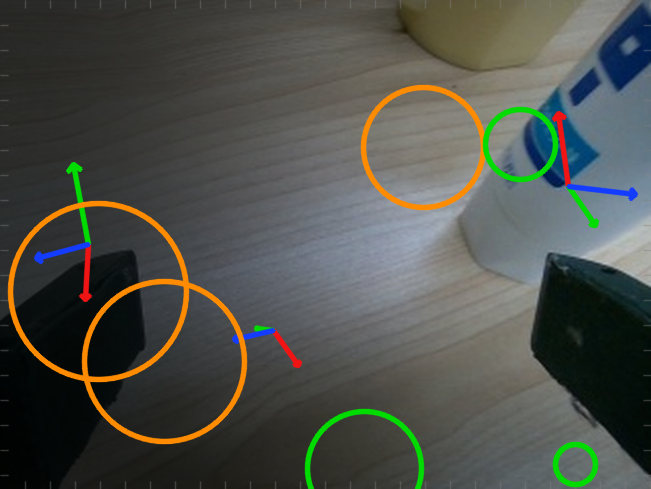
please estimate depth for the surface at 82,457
About 101 millimetres.
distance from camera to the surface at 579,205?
Estimated at 113 millimetres.
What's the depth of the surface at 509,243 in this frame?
That's 136 millimetres.
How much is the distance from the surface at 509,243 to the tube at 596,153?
39 millimetres or so.
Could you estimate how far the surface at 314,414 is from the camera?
Looks like 117 millimetres.
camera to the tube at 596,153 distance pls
It's 103 millimetres away.
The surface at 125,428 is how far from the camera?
That's 106 millimetres.
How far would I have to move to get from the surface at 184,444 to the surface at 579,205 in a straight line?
It's about 115 millimetres.
